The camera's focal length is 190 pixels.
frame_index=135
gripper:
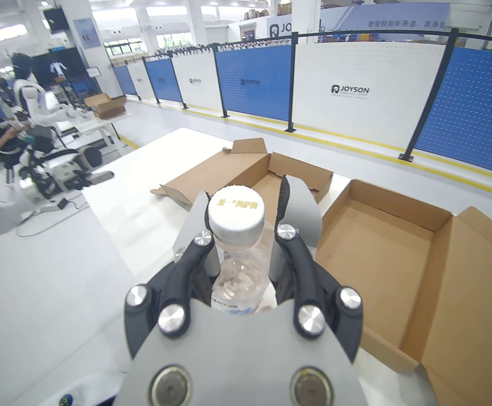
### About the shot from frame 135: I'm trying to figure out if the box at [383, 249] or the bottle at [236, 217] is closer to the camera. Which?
the bottle

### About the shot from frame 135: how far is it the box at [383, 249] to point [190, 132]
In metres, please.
approx. 0.98 meters

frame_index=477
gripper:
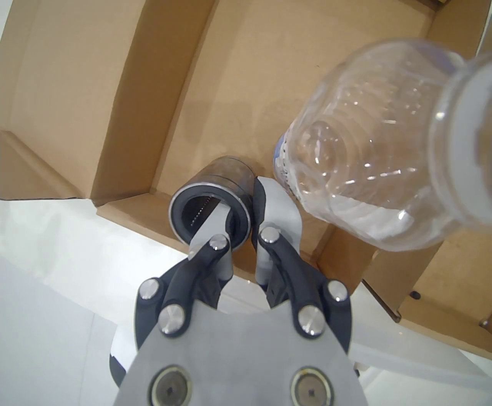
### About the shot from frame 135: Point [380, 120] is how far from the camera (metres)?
approx. 1.76 meters

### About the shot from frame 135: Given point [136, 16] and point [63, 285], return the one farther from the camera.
point [136, 16]

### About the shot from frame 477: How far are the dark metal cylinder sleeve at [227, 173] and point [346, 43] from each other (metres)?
approx. 0.17 meters

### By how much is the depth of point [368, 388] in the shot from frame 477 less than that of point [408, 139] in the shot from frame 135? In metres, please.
1.44 meters

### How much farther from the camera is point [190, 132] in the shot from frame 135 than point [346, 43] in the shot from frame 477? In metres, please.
0.85 meters

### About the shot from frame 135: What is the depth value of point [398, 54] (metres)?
approx. 1.38 meters

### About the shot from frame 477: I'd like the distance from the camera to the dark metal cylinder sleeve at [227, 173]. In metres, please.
approx. 0.13 meters

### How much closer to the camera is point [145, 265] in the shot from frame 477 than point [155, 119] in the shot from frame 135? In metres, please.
3.91 meters

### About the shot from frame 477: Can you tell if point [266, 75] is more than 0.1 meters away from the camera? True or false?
true

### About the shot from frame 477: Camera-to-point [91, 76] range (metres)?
approx. 0.13 meters

